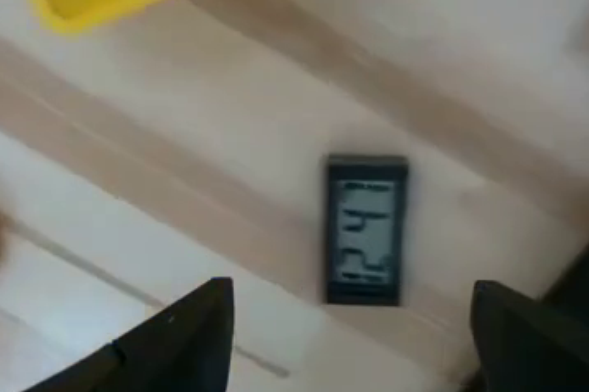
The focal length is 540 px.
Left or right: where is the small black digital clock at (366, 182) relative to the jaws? right
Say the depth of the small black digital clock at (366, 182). 21.5 centimeters
